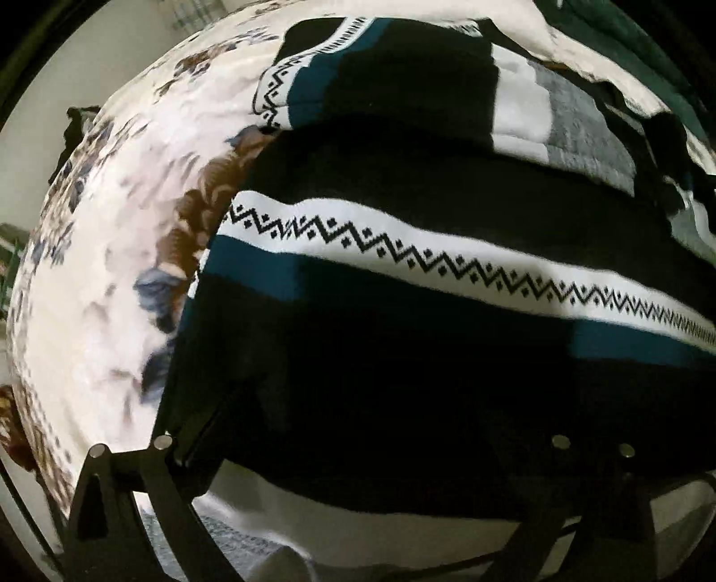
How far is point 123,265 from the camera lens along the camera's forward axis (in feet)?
0.423

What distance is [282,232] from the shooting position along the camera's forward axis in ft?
0.338

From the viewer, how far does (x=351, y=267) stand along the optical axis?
0.099m

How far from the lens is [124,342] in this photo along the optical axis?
112 mm

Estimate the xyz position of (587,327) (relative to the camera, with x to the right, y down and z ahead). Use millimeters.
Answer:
(94, 10, 84)

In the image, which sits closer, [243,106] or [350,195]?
[350,195]

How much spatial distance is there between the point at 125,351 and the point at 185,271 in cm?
6.0

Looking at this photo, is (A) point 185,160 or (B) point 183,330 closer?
(B) point 183,330

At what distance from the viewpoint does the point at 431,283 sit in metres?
0.095

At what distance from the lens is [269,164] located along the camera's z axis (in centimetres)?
11.2

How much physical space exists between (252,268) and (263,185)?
1.51 inches

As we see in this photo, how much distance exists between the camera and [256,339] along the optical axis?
9.8 cm

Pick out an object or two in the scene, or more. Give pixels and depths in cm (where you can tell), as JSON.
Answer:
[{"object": "floral blanket", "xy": [103, 268]}, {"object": "sweater", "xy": [402, 381], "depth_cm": 9.1}]

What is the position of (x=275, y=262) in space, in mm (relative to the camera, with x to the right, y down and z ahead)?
(-32, -16, 102)

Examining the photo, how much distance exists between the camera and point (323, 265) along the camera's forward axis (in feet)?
0.327

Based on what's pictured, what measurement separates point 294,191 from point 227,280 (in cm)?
4.7

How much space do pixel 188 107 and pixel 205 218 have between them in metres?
0.182

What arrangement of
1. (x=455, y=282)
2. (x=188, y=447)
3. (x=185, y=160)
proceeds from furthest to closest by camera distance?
(x=185, y=160), (x=455, y=282), (x=188, y=447)
